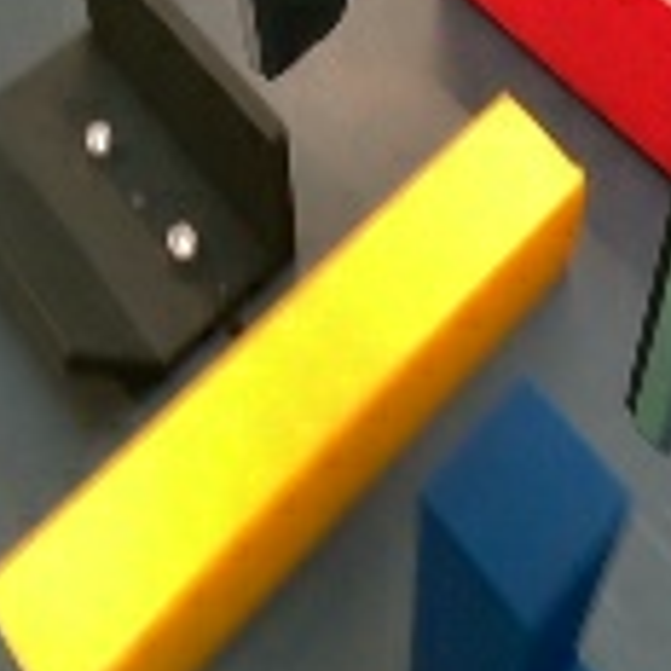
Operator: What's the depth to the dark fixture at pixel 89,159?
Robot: 34.0 centimetres
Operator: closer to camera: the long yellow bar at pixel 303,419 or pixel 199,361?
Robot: the long yellow bar at pixel 303,419
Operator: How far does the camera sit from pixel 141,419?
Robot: 29.8 centimetres
